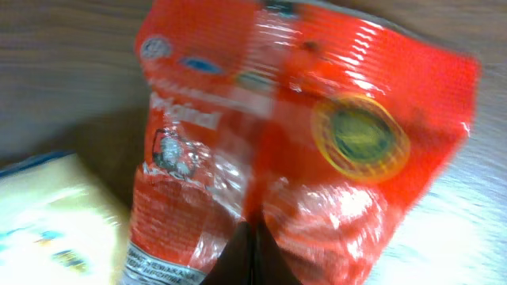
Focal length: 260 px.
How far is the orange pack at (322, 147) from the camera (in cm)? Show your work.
Real size ≈ 12.9 cm
Edge pixels: (146, 138), (450, 155)
Size in pixels = √((450 - 146)² + (155 - 138)²) = 304 px
Distance = focal length × real size / size in pixels = 260 × 12.9 / 304 = 11.0 cm
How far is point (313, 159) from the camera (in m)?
0.110
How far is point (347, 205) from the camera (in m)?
0.110
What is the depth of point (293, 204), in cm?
10.7
